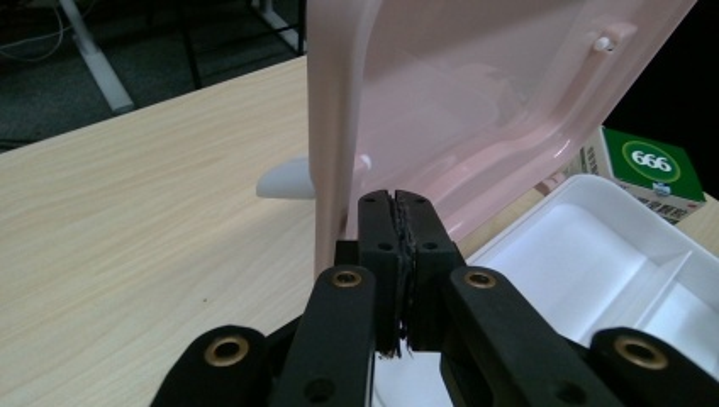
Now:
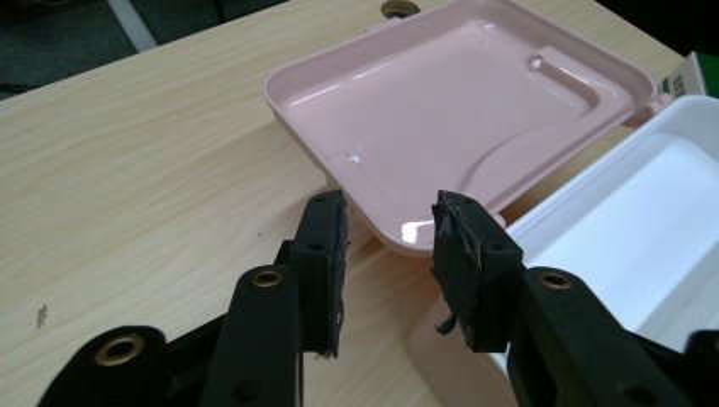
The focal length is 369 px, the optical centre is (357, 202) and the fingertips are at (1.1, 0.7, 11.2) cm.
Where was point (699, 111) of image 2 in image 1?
[591, 187]
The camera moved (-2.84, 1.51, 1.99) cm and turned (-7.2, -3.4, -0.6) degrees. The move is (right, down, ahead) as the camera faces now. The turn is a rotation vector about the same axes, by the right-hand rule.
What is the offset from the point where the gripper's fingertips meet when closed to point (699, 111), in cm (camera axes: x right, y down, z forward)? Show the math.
Match in image 1: (591, 187)
Lens distortion: small
Without the rotation = (591, 187) rotated by (7.2, 3.4, 0.6) degrees = (627, 141)
Parallax in x = 627 - 699 = -72 px
Pixels from centre = 627 - 357 = 270 px
Depth = (focal length * move right - pixels from centre * move ahead) / parallax = (369 * (-2.84) - 270 * 1.99) / (-72) = (-1047.96 - 537.3) / (-72) = -1585.26 / (-72) = 22.0 cm
Right of the camera: about 20.6 cm
Down from the camera: about -5.5 cm
From the fingertips = (right, down, depth) - fingertips = (20.6, -5.5, 22.0) - (1.1, 0.7, 11.2) = (19.5, -6.2, 10.8) cm
Between the fingers? no
